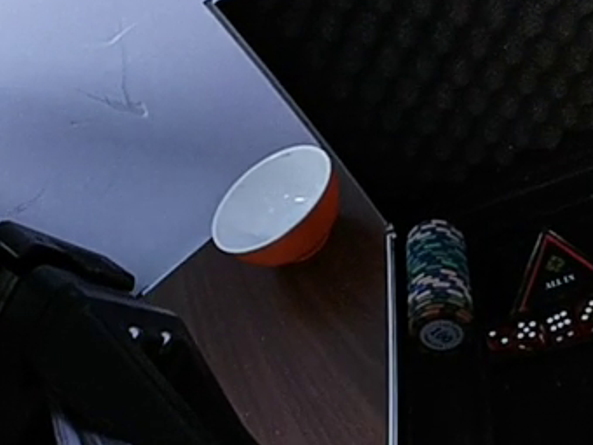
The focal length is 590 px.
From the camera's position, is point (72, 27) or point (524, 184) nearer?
point (524, 184)

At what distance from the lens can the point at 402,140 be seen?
1.196 feet

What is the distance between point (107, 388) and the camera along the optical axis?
0.398ft

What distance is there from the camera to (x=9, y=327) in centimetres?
12.4

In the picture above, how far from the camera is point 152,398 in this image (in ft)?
0.40

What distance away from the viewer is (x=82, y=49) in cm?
55.2

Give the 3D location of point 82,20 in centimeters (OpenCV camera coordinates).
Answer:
(-20.8, -20.4, 53.9)

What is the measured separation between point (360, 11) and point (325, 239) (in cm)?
22.5

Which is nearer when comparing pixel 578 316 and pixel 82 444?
pixel 82 444

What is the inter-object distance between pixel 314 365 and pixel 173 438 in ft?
0.98

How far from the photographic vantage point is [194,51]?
59.1 centimetres

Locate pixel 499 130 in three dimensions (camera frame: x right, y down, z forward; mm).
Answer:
(128, -59, 357)

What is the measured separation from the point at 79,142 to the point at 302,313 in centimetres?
31.0

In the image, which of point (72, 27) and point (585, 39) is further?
point (72, 27)

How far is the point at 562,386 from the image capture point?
290 millimetres

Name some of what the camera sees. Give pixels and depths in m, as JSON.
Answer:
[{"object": "open silver case", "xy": [454, 54], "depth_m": 0.322}]

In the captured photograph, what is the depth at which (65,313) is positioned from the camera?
0.12m

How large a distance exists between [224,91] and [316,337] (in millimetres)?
309
